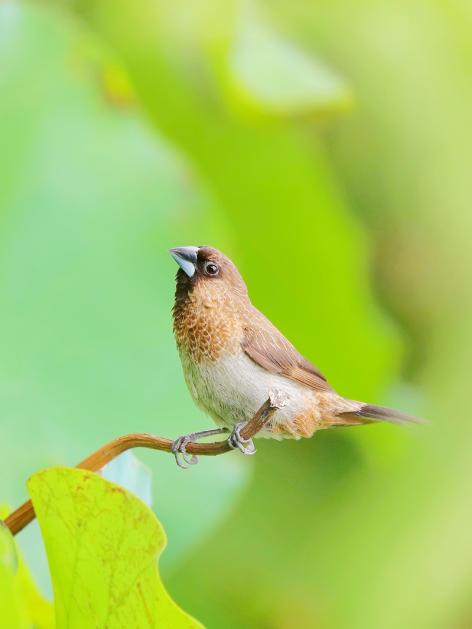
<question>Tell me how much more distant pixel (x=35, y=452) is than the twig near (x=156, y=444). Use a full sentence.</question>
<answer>Along the depth axis, pixel (x=35, y=452) lies beyond the twig near (x=156, y=444) by 0.051 m.</answer>
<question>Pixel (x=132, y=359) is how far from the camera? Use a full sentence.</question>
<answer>By my estimate, pixel (x=132, y=359) is 0.342 m from the camera.</answer>
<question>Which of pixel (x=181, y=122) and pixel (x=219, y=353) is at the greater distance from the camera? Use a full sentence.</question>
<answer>When pixel (x=181, y=122) and pixel (x=219, y=353) are compared by camera distance, the farther is pixel (x=181, y=122).</answer>
